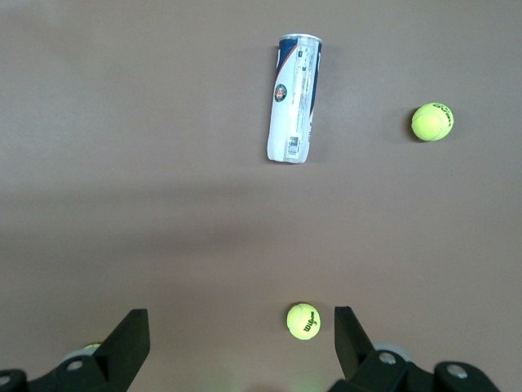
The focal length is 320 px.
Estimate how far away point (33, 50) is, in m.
0.59
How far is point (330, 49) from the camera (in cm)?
57.5
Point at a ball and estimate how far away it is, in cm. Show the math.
Location: (432, 122)
Edge pixels: (424, 105), (440, 138)
Apparent span = √((440 − 424)² + (138 − 105)²) = 37 px
True span ≈ 6.4 cm
Distance = focal length × true span / apparent span = 320 × 6.4 / 37 = 55.4 cm
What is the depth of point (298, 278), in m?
0.66
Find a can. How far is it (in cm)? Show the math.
Location: (299, 49)
Edge pixels: (286, 161), (301, 34)
Apparent span = √((301 − 286)² + (161 − 34)²) = 128 px
True span ≈ 21.1 cm
Distance = focal length × true span / apparent span = 320 × 21.1 / 128 = 52.8 cm
